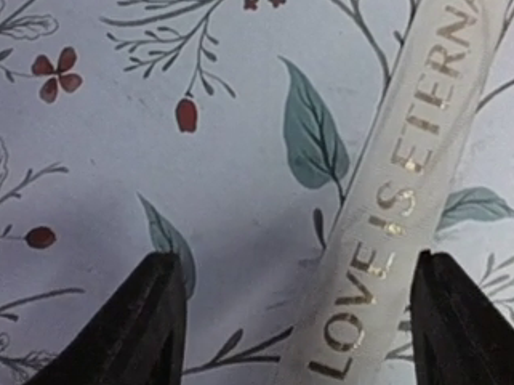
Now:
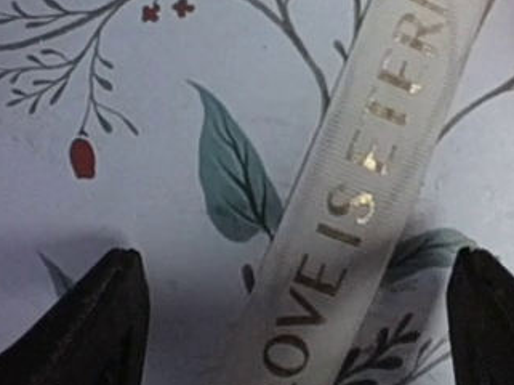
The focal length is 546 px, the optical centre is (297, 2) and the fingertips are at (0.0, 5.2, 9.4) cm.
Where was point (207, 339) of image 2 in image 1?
[279, 274]
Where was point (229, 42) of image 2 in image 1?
[312, 28]
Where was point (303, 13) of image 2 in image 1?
[370, 9]
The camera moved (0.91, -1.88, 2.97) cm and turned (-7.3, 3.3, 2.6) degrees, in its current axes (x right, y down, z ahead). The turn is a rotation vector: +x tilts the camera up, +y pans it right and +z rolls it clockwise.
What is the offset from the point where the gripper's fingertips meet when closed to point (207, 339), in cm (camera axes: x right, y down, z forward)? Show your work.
In image 1: (279, 274)
Lens distortion: too large to triangulate
Estimated depth ≈ 9.4 cm
Right of the camera ≈ -1.8 cm
Down from the camera ≈ 6.7 cm
From the fingertips = (right, down, depth) − fingertips = (-1.8, 6.7, 9.4) − (0.0, 5.2, 9.4) = (-1.8, 1.5, 0.0) cm
Between the fingers? maybe
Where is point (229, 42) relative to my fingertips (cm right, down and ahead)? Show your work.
In image 1: (312, 28)
Lens distortion: small
Corrected for the turn = (312, 28) rotated by (7.3, -3.3, -2.6) degrees = (280, -42)
Parallax in y = -42 − 42 = -84 px
Pixels from centre = -42 − 2 = -44 px
Depth = (focal length × move down − pixels from centre × move ahead) / parallax = (546 × (-1.88) − (-44) × 2.97) / (-84) = (-1026.48 − (-130.68)) / (-84) = -895.8 / (-84) = 10.7 cm
Right of the camera = (x − centre x) × depth / focal length = (229 − 297) × 10.7 / 546 = -1.3 cm
Down from the camera = (y − centre y) × depth / focal length = (42 − 2) × 10.7 / 546 = 0.8 cm
From the fingertips = (right, down, depth) − fingertips = (-1.3, 0.8, 10.7) − (0.0, 5.2, 9.4) = (-1.3, -4.4, 1.3) cm
Between the fingers? no
